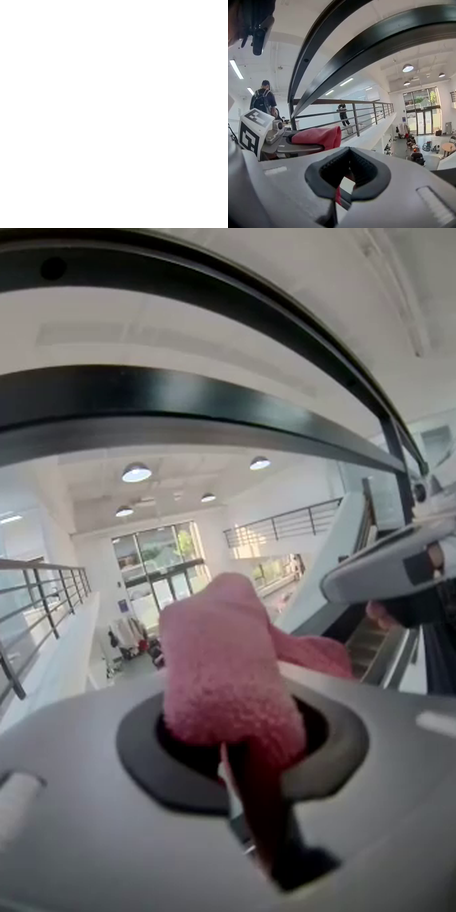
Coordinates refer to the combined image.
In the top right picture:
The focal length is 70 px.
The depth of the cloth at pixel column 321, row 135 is 16 cm.
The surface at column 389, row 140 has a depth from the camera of 344 cm.
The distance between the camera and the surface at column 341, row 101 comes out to 135 cm.
